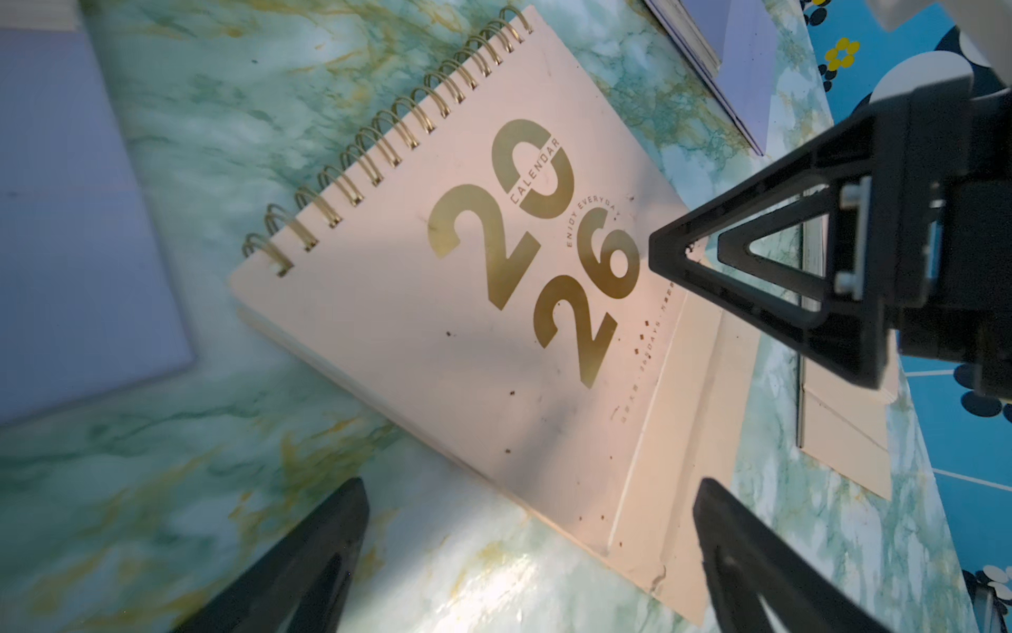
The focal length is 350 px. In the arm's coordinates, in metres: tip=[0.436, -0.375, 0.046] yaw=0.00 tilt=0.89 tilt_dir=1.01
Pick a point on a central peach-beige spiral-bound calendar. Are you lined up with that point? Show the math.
Central peach-beige spiral-bound calendar: pixel (458, 282)
Spot straight below the gripper: (480, 479)
Error right in the image ~ -0.012 m
Error up in the image ~ 0.059 m
Image right, in the arm's axes = (cos(yaw), sin(yaw)) = (cos(0.00), sin(0.00)) = (1.000, 0.000)
Image up, in the arm's axes = (-sin(yaw), cos(yaw)) = (0.000, 1.000)
Move = error right * image right + error up * image up = -0.012 * (1.000, 0.000) + 0.059 * (0.000, 1.000) = (-0.012, 0.059) m
New position = tip + move = (0.436, -0.375) + (-0.012, 0.059) = (0.424, -0.316) m
Length of the move = sqrt((-0.012)**2 + 0.059**2) = 0.060 m
Lined up (within 0.02 m)? 0.060 >= 0.02, so no
